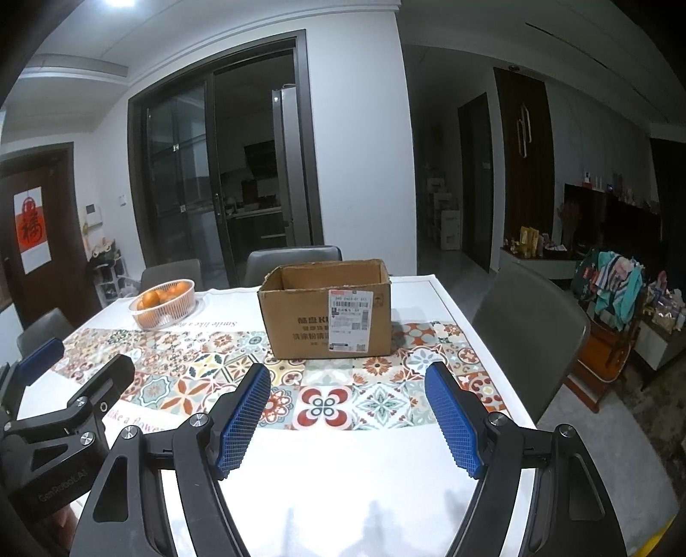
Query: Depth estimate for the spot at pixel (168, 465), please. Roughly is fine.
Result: Approx. 0.06 metres
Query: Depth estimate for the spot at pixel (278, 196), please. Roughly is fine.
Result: Approx. 3.59 metres
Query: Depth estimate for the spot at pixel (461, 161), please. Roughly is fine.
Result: Approx. 3.08 metres
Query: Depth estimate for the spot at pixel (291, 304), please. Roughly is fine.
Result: Approx. 0.45 metres
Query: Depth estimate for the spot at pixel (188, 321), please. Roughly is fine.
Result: Approx. 0.69 metres
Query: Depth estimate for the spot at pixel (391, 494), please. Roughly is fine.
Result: Approx. 0.24 metres
